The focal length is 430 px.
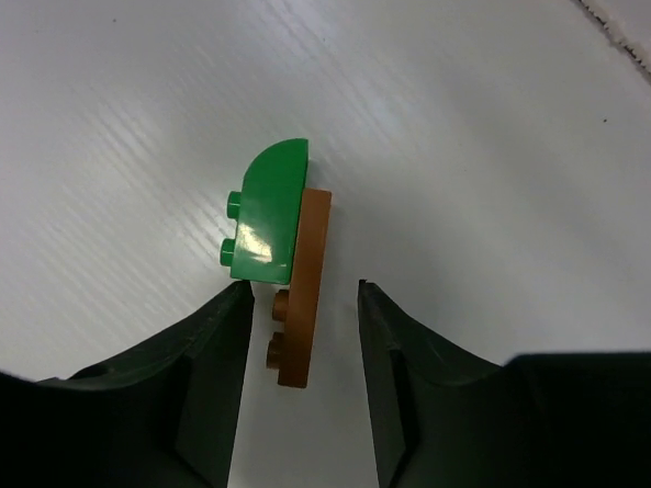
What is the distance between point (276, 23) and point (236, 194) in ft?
0.25

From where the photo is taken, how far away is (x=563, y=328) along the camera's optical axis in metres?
0.17

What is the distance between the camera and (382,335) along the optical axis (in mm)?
98

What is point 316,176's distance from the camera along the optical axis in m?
0.17

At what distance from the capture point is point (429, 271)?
0.17m

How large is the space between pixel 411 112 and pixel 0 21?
16.3cm

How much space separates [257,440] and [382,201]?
104 millimetres

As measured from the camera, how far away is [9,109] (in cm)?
16.3

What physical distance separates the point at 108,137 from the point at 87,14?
49 millimetres

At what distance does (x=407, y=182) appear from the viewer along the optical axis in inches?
6.69

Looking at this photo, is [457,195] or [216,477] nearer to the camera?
[216,477]

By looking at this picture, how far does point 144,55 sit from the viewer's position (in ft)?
0.54

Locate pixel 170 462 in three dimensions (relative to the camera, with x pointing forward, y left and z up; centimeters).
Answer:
(7.4, 2.7, -3.8)

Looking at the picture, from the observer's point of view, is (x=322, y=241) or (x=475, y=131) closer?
(x=322, y=241)

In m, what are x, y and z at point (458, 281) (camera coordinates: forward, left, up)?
(0.170, -0.052, -0.015)

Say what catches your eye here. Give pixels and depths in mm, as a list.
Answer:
- brown-orange flat brick (300, 295): 135 mm
- green brick (266, 212): 136 mm

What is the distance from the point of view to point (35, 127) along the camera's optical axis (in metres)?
0.16

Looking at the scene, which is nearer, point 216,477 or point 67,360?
point 216,477
